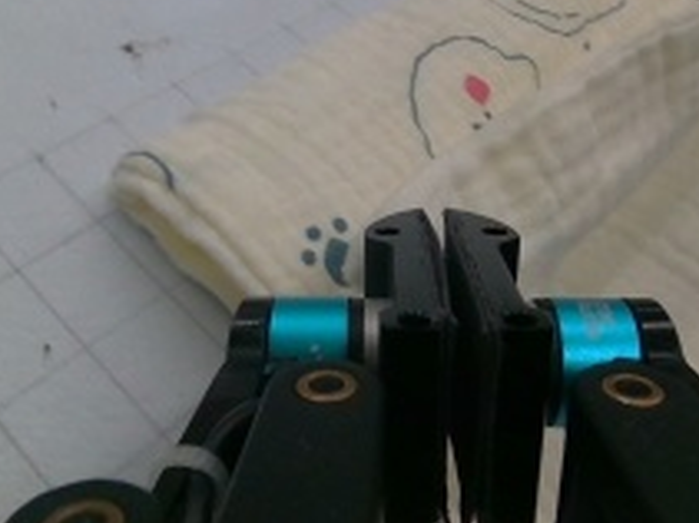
Of the spot at (160, 41) and the spot at (564, 200), the one with the larger depth is the spot at (160, 41).
Depth comparison of the spot at (376, 283) and the spot at (283, 183): the farther is the spot at (283, 183).
The depth of the spot at (260, 51) minus the depth of the spot at (38, 140) comes out to 3.0 cm.
Relative to the camera, the spot at (309, 415) sits at a depth of 6.6 cm.
A string stretched from the spot at (160, 41) to the spot at (260, 51) would measure 2.7 cm.
